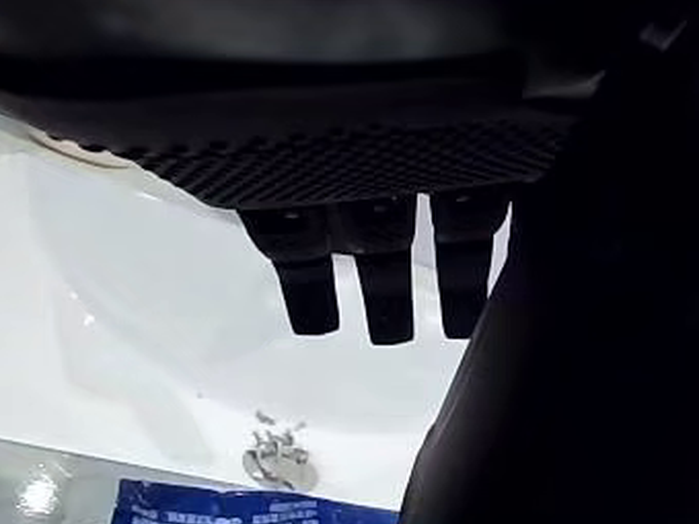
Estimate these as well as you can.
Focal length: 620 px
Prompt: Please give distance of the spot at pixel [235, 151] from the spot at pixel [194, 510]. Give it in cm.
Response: around 12.6 cm

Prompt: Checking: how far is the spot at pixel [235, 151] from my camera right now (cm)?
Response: around 6.8 cm

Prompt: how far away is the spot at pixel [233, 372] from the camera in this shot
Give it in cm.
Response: around 50.2 cm

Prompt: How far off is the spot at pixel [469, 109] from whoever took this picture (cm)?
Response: around 5.9 cm

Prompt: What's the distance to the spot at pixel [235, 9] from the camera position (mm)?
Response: around 52 mm

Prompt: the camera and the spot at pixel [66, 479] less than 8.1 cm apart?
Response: no

